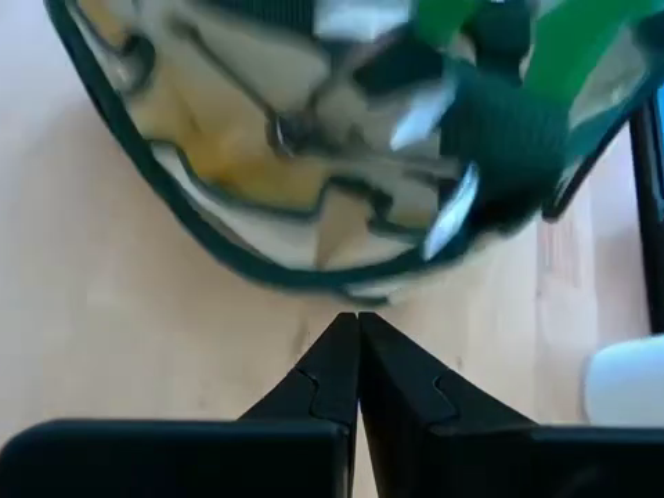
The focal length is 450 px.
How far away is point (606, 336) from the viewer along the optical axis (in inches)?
11.34

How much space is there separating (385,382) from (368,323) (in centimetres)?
2.2

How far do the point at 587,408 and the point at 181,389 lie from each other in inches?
8.96

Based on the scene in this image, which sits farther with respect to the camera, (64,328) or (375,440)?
(64,328)

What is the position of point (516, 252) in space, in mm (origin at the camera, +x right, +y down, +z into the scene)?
(115, 2, 285)

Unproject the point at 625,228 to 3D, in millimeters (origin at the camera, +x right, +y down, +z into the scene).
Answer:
(211, -14, 329)

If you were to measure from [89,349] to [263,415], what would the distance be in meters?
0.156

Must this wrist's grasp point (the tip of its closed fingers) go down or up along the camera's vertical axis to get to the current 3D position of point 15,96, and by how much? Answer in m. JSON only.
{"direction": "up", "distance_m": 0.094}

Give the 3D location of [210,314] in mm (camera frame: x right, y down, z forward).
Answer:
(-56, 31, 206)

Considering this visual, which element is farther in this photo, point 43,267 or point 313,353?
point 43,267

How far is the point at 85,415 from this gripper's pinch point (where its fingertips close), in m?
0.132

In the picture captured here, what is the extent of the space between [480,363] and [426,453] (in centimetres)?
20.6

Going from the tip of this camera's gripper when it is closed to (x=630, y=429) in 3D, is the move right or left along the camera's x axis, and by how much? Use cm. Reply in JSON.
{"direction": "right", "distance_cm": 1.9}

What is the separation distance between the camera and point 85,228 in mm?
199

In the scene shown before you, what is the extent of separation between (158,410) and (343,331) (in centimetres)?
13.0

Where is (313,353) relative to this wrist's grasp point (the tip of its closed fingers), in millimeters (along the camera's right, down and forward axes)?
(-9, -1, -29)

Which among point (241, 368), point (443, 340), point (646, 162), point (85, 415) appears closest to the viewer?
point (85, 415)

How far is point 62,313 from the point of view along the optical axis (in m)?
0.184

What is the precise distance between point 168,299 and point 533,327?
207 millimetres

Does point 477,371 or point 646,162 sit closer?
point 477,371

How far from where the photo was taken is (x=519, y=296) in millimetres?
274

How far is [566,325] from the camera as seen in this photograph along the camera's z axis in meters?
0.279

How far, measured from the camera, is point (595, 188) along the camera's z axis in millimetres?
333

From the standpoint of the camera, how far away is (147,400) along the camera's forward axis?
18.4cm

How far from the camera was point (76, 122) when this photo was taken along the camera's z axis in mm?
214

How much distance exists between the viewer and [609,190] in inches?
13.28

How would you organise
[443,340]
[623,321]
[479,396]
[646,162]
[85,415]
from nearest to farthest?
[479,396] < [85,415] < [443,340] < [623,321] < [646,162]
